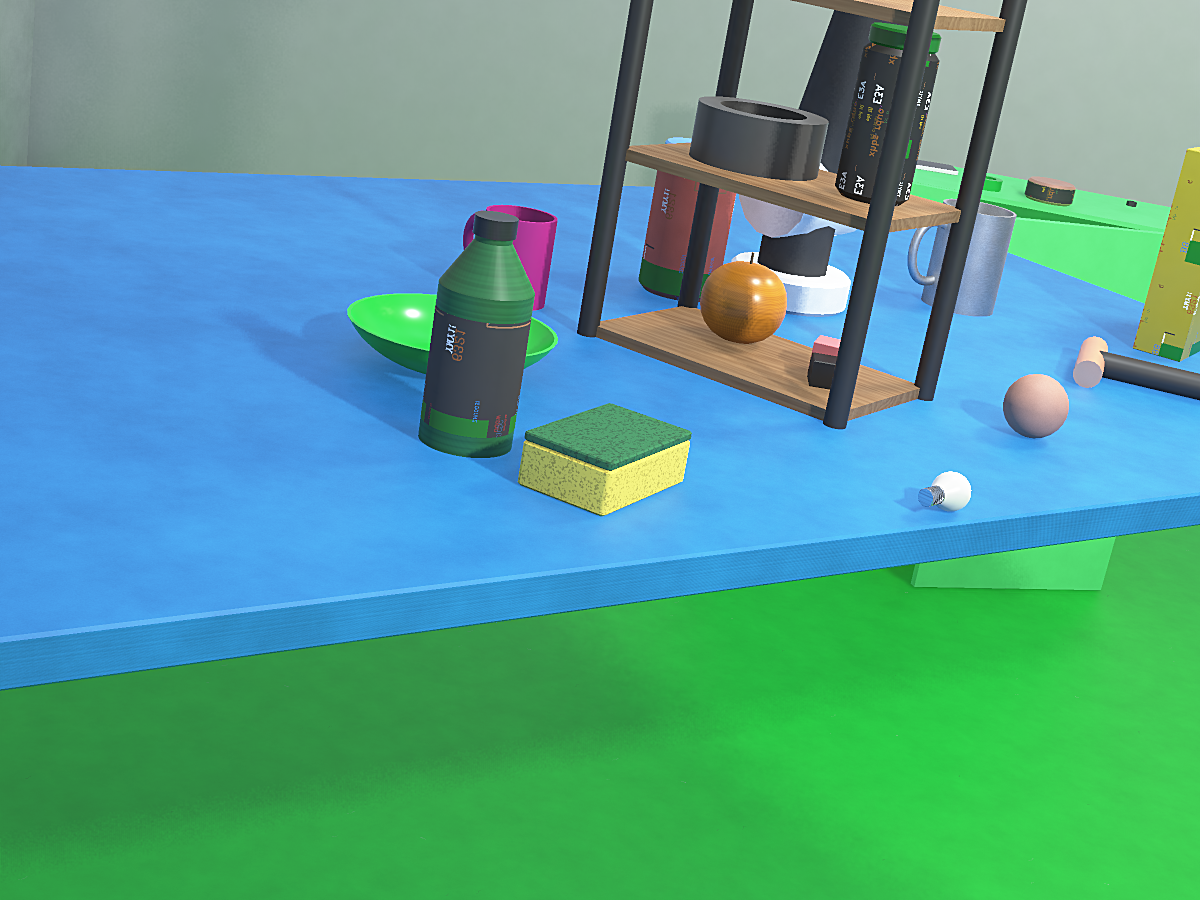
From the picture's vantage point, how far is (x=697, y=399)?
4.611 ft

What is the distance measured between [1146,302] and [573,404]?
0.767 m

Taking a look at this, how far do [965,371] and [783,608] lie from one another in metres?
1.304

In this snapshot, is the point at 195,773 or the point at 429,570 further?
the point at 195,773

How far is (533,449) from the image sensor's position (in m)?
1.142

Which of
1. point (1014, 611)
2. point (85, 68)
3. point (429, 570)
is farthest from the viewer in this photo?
point (85, 68)

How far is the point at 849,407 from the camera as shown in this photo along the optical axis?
4.555ft

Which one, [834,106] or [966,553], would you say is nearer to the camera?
[966,553]

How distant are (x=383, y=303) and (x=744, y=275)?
1.055 feet

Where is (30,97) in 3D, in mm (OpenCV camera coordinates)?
(-1630, -1009, 4943)

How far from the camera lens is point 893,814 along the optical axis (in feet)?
7.546

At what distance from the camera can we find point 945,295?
1.479 meters

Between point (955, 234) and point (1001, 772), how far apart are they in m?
1.218

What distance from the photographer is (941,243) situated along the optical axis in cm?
184.7

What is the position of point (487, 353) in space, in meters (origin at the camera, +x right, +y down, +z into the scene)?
(-0.076, -0.065, 1.167)

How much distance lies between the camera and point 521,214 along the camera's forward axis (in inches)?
63.29

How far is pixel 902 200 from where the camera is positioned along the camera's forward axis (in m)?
1.416
